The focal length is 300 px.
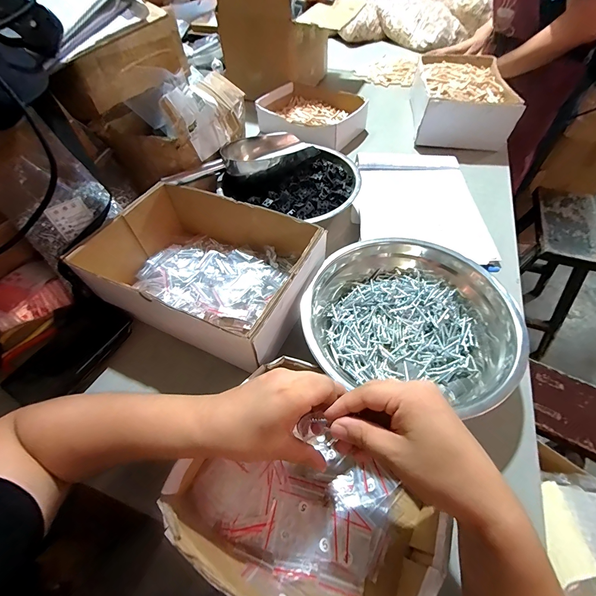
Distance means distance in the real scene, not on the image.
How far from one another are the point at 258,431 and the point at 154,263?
35.7 centimetres

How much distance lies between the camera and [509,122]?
0.63 meters

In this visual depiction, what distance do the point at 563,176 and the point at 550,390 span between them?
89.7cm

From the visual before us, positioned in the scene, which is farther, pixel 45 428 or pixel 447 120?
pixel 447 120

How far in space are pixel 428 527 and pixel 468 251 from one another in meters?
0.40

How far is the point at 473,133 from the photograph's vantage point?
66.0 cm

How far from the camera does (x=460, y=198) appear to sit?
1.925 ft

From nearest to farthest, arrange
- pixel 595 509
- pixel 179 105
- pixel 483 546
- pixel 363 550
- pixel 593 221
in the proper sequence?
pixel 483 546 → pixel 363 550 → pixel 179 105 → pixel 595 509 → pixel 593 221

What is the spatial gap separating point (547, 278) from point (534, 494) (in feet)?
4.38

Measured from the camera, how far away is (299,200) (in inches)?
19.48

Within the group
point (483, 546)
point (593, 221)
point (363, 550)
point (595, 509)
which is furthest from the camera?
point (593, 221)

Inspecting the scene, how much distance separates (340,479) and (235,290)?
0.26m

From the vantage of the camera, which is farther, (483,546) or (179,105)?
(179,105)

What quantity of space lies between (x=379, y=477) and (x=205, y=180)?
1.673 ft

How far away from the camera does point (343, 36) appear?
117.0 centimetres

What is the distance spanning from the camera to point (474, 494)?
186mm

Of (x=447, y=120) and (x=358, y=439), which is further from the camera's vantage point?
(x=447, y=120)

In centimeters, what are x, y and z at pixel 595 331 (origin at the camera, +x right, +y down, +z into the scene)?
(126.4, 14.4, 128.8)

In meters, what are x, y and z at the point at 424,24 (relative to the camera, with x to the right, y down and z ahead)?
(0.444, -0.963, 1.067)

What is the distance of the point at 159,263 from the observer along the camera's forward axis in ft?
1.60

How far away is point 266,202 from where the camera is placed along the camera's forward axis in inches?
19.30

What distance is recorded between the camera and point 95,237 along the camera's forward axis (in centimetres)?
40.9

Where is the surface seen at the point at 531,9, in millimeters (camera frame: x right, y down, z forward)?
(561, -694, 729)
